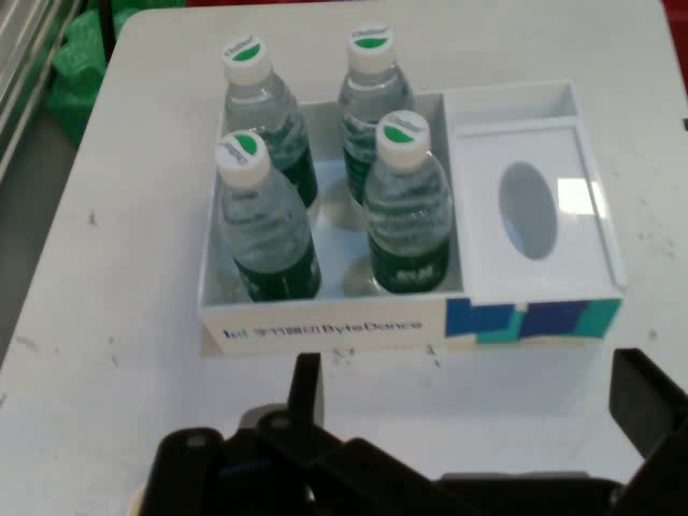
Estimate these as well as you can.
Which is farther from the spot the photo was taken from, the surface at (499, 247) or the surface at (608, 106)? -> The surface at (608, 106).
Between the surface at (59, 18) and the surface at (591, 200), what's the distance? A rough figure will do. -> Approximately 738 mm.
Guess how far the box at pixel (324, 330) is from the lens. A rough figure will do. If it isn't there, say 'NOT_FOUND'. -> Approximately 492 mm.
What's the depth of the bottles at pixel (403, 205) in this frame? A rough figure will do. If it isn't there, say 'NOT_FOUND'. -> Approximately 411 mm.
